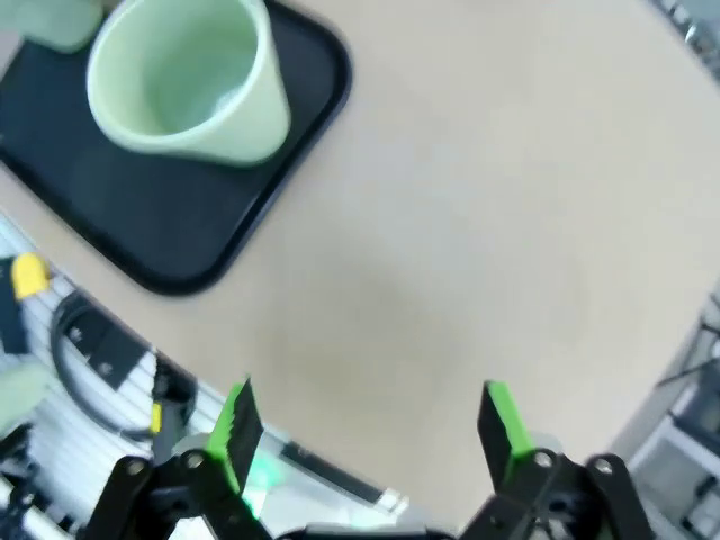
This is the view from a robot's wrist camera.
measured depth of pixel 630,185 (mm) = 323
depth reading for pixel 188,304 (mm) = 320
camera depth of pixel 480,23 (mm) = 294
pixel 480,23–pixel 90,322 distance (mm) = 555
